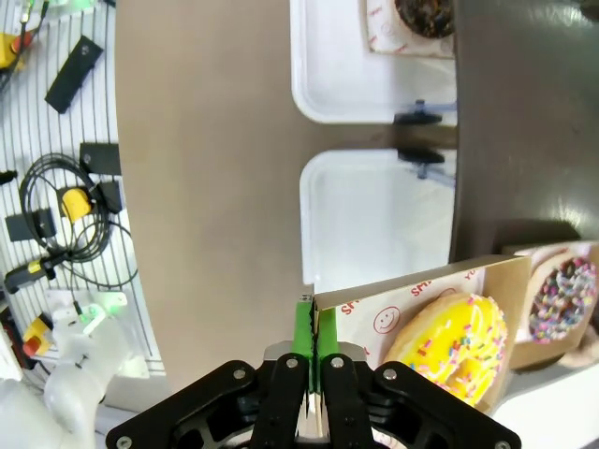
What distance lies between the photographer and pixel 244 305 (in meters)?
0.51

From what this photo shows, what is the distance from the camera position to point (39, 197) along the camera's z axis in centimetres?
56.2

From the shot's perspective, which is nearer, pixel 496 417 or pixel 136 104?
pixel 136 104

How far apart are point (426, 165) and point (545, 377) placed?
0.74 metres

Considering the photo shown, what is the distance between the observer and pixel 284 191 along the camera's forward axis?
1.482 feet

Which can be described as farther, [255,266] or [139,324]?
[139,324]

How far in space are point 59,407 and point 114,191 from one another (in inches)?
16.34

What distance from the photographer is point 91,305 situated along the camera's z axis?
62.9 centimetres

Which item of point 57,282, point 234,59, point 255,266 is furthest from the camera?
point 57,282

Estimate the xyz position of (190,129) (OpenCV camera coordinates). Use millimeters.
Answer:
(-150, -135, 416)

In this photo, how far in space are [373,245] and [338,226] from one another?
0.196 ft

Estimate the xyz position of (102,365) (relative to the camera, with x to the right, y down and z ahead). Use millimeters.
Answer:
(-397, 263, 550)

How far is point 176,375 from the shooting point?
546 millimetres

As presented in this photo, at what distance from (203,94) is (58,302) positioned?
0.60 meters

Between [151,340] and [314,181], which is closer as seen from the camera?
[314,181]

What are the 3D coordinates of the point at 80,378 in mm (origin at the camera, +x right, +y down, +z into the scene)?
(-408, 267, 482)

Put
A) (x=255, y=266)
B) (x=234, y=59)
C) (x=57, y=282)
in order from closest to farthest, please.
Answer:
(x=234, y=59) < (x=255, y=266) < (x=57, y=282)

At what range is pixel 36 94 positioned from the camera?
49.3cm

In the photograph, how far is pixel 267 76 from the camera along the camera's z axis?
401 millimetres

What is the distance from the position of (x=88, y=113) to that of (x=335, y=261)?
52.5 centimetres

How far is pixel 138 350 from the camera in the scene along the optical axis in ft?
2.24

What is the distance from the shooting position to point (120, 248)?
24.35 inches

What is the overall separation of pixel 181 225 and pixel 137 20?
30.1 cm
